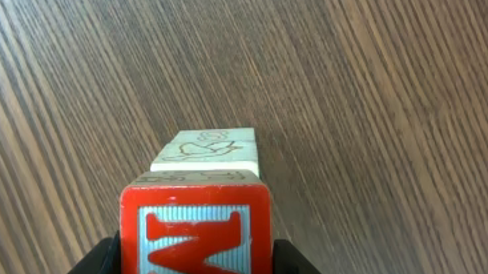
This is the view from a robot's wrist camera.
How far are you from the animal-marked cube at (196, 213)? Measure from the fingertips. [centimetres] The animal-marked cube at (196, 213) is 1.5 cm away.
